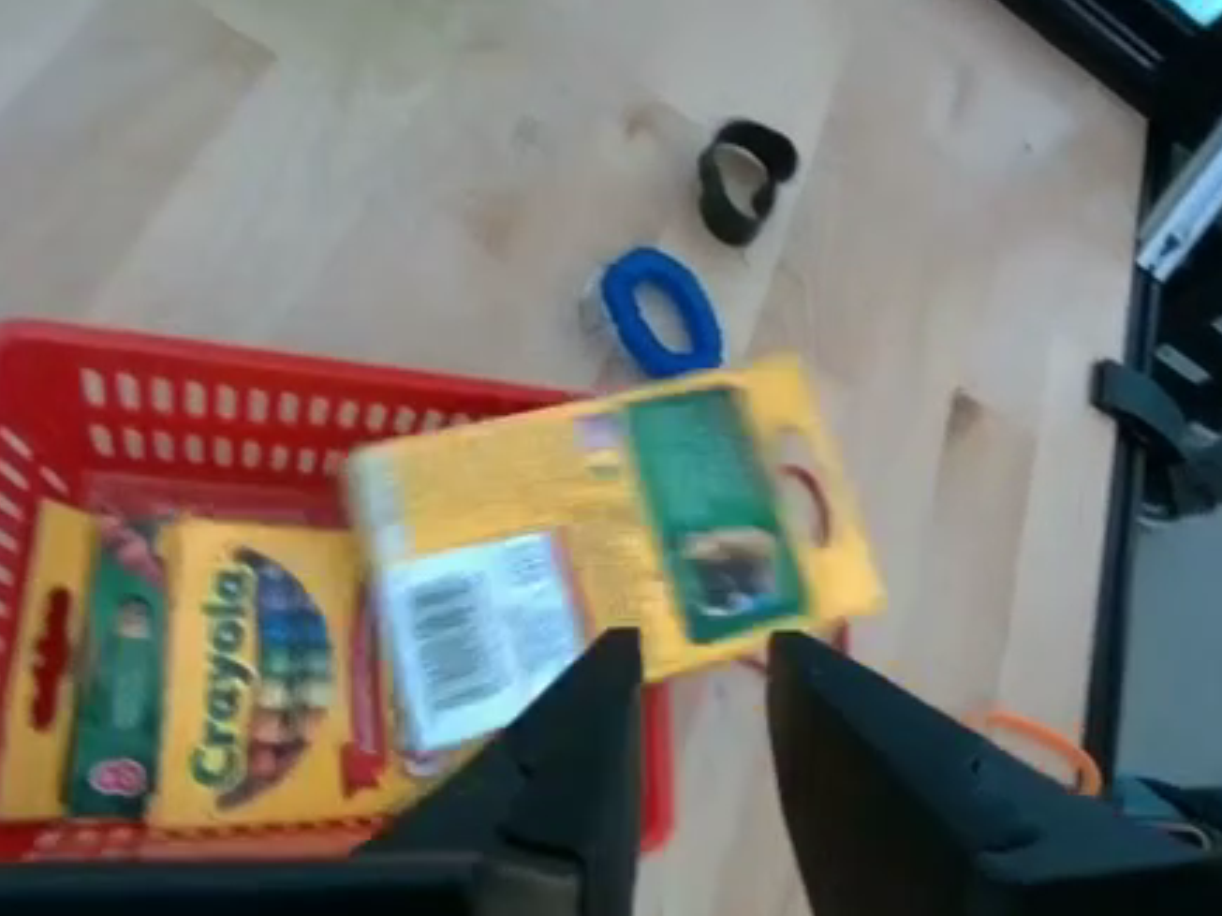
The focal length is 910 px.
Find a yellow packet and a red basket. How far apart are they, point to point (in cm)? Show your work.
Yellow packet: pixel (46, 644), depth ~ 20.2 cm
Red basket: pixel (228, 422), depth ~ 21.7 cm
Offset across the image ~ 6.2 cm
Depth offset = 21.7 - 20.2 = 1.5 cm
Distance = sqrt(offset across the image**2 + depth offset**2) = sqrt(6.2**2 + 1.5**2) = 6.4 cm
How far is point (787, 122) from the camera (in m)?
0.38
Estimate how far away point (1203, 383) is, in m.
0.64
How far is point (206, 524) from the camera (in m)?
0.22
